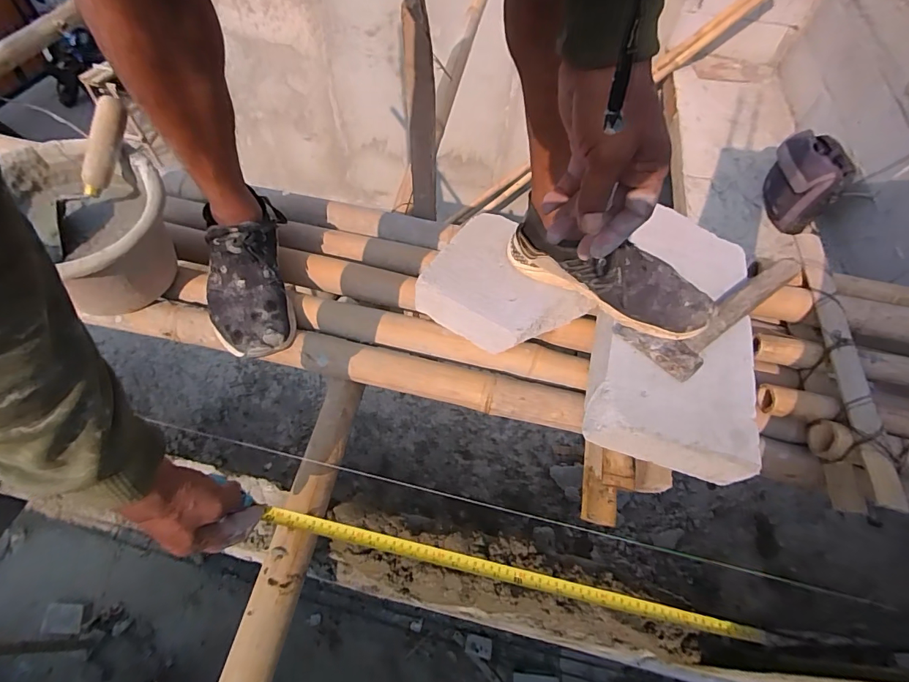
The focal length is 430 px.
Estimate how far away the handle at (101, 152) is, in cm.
57.7
